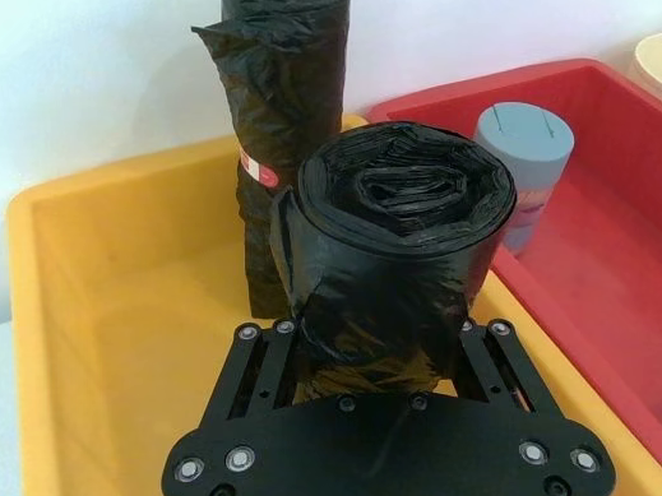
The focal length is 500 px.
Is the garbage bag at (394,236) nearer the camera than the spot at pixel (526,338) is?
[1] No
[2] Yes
2
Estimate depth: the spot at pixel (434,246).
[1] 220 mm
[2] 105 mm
2
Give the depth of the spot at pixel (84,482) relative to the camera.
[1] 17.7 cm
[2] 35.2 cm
1
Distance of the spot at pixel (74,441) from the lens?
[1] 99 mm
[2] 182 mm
2
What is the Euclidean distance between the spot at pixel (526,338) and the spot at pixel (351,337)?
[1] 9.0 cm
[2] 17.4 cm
1
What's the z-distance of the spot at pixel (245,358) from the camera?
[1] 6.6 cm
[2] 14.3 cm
2
